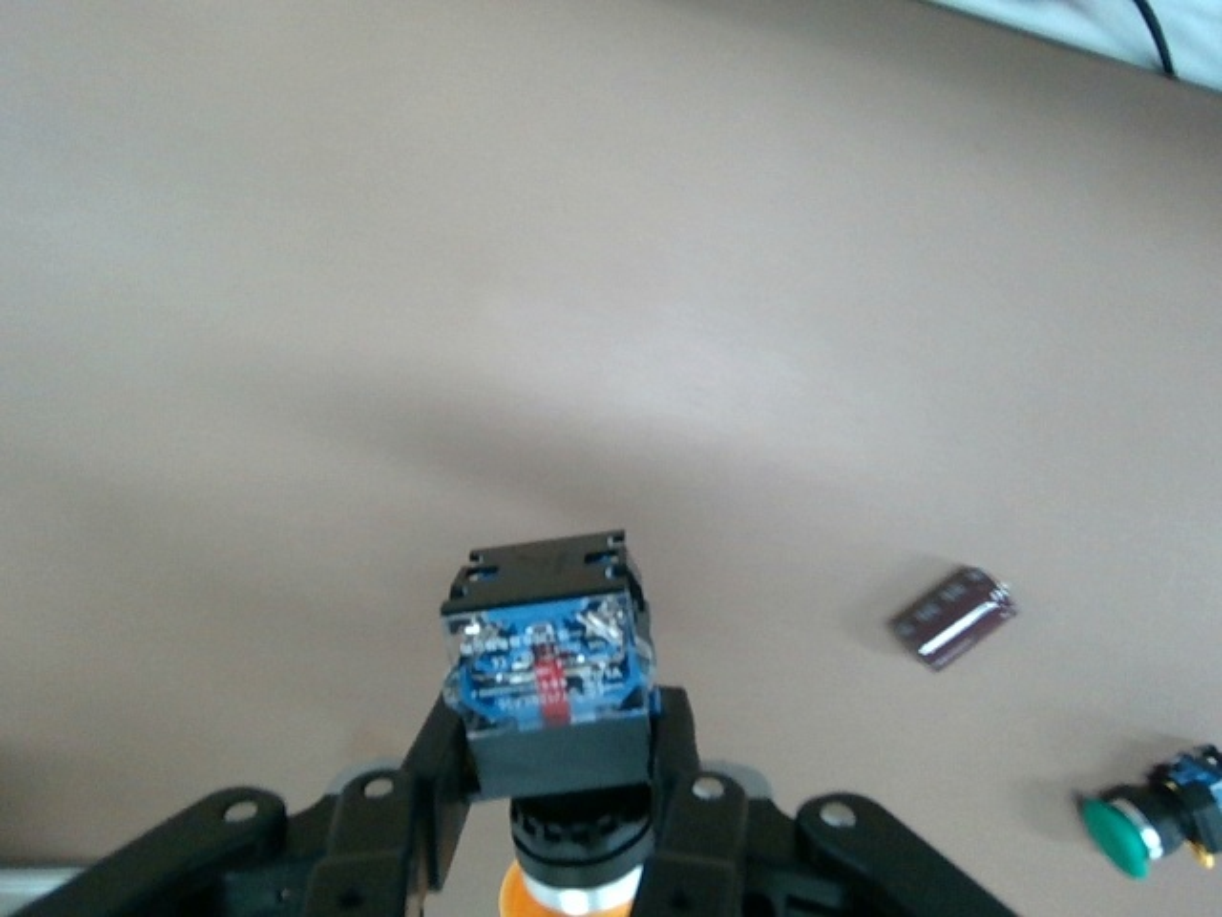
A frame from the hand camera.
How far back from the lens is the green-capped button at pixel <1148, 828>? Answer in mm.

363 mm

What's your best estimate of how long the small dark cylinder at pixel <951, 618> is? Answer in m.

0.056 m

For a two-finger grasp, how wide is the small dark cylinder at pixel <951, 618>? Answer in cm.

3.4 cm

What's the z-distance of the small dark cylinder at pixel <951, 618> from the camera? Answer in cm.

35.9 cm

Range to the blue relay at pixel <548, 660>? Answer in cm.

15.1 cm

